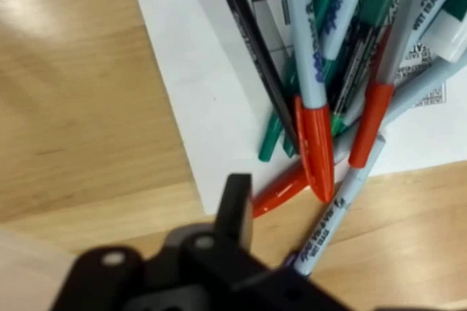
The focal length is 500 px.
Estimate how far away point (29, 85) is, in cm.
21.2
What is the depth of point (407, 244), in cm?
29.7
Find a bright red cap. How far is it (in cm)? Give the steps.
Pixel: (381, 90)
Edges: (354, 167), (382, 84)
Apparent size = √((382 - 354)² + (167 - 84)²) = 88 px
Actual size ≈ 4.1 cm
Distance from the camera = focal length · actual size / apparent size = 500 · 4.1 / 88 = 23.3 cm
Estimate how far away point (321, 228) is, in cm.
26.5
